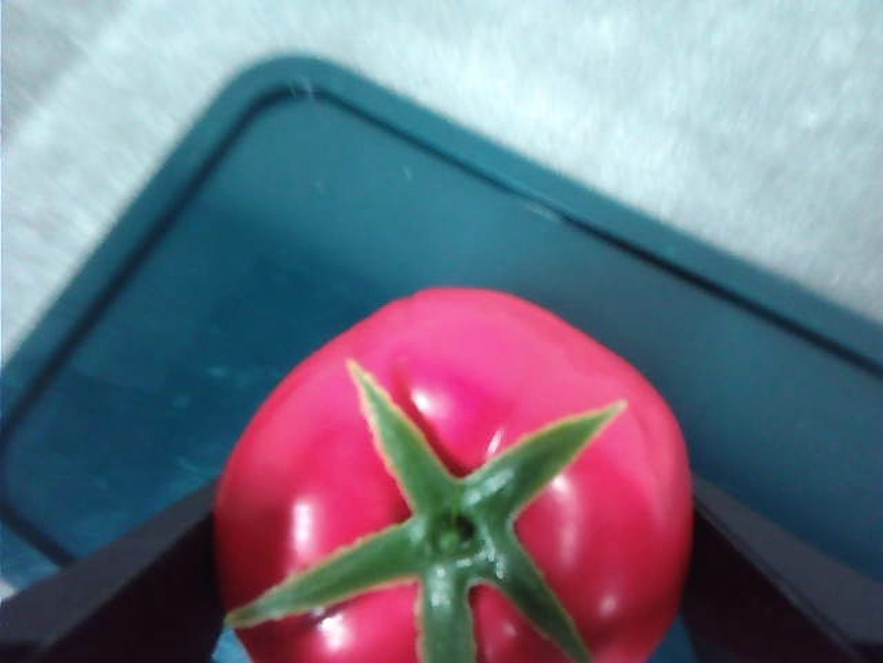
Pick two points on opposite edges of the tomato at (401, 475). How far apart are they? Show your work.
Physical span ~ 7.5 cm
Edges: (222, 475), (689, 475)
Span in pixels = 689 - 222 = 467 px
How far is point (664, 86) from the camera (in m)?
0.18
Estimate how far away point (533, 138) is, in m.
0.18
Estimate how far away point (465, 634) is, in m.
0.09
